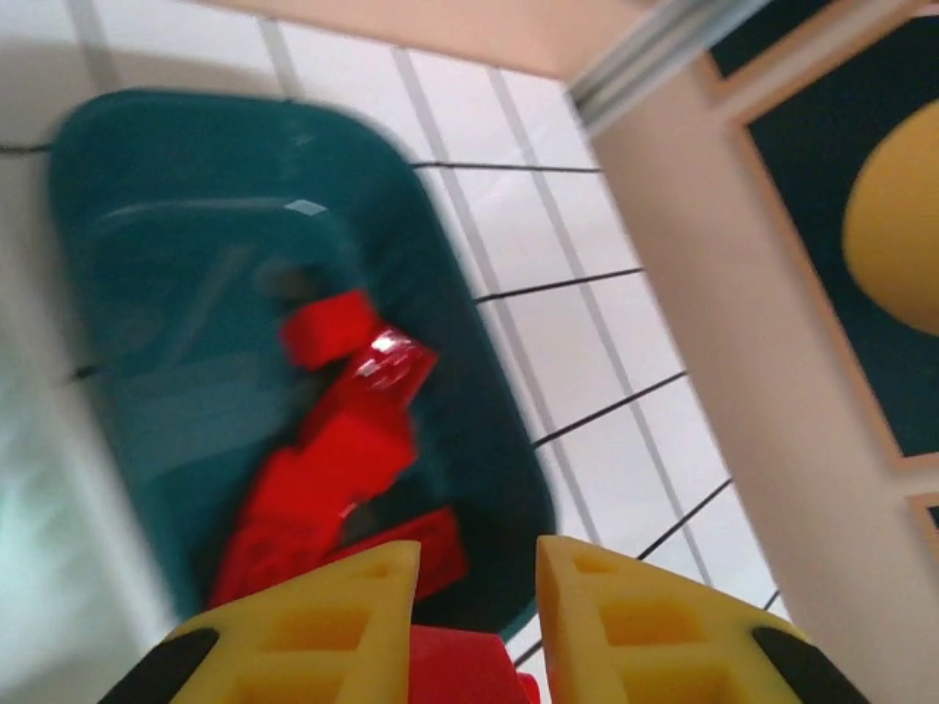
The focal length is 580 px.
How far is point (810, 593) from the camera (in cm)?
51.9
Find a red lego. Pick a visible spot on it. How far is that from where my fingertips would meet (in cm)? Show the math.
Where the fingertips would meet: pixel (475, 566), depth ≈ 9.4 cm
Red lego: pixel (330, 329), depth ≈ 26.5 cm
Ahead = object depth - fingertip depth = 26.5 - 9.4 = 17.1 cm
Right of the fingertips ≈ -6.3 cm
Down from the fingertips ≈ -4.6 cm
Total distance = √(ahead² + right² + down²) = √(17.1² + (-6.3)² + (-4.6)²) = 18.8 cm
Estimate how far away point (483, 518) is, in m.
0.294
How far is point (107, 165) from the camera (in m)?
0.219
